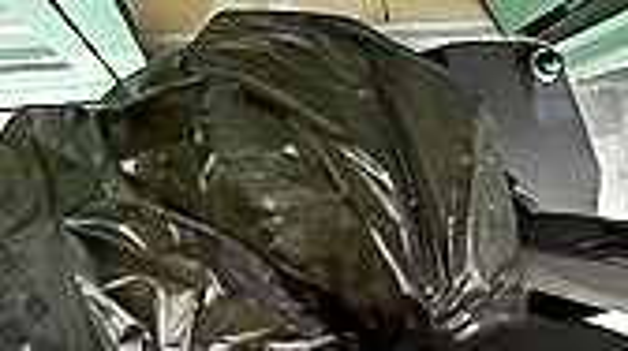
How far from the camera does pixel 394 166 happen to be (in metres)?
0.130

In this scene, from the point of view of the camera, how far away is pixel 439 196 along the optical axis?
0.120 metres

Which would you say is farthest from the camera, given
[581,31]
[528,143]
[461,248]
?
[581,31]

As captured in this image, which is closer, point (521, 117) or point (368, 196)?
point (368, 196)

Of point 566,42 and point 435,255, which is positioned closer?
point 435,255

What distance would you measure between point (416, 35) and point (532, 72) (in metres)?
0.396

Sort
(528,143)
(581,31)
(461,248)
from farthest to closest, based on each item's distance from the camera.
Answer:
(581,31)
(528,143)
(461,248)

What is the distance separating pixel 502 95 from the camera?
538 mm

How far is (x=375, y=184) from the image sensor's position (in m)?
0.129

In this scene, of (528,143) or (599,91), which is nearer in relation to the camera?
(528,143)

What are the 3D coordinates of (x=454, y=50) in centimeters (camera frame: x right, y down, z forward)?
(22.3, -19.9, 53.8)

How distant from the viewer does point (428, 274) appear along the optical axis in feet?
0.417

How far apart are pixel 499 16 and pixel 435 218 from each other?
40.68 inches

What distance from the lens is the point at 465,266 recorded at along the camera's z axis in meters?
0.119

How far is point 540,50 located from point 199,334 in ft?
2.138

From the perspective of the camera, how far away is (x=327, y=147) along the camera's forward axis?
13.7cm

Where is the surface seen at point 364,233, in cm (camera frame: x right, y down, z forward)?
(2.0, 2.3, 13.3)

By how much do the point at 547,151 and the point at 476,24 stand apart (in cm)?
55.3

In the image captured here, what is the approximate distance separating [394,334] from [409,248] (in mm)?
35

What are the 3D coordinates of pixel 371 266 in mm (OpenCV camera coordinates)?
(23, 36, 134)

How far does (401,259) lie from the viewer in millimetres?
129

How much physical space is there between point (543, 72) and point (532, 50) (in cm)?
4.2

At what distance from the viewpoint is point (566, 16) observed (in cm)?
85.9
